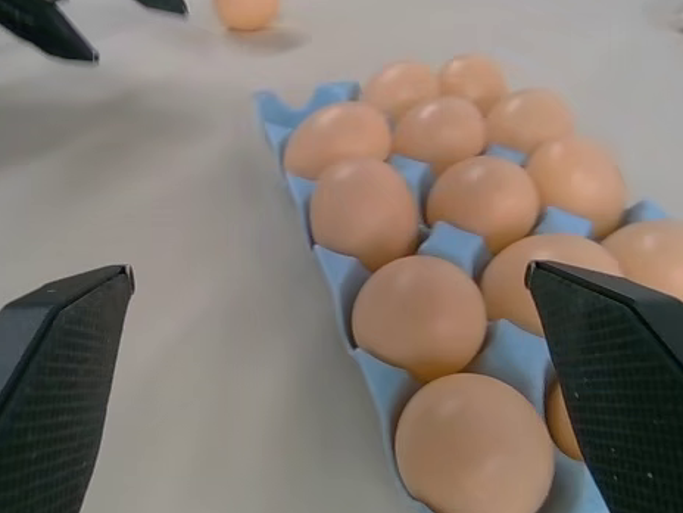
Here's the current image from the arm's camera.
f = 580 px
Depth check: which is nearer the camera, the spot at pixel (654, 378) or the spot at pixel (255, 451)?
Answer: spot at pixel (654, 378)
In this picture, how far from the camera is the spot at pixel (102, 114) (inches)? Number only.
Answer: 12.9
Can you estimate how far the spot at pixel (255, 451) is from the spot at pixel (654, 378) (inches)? Number only.
Answer: 5.3
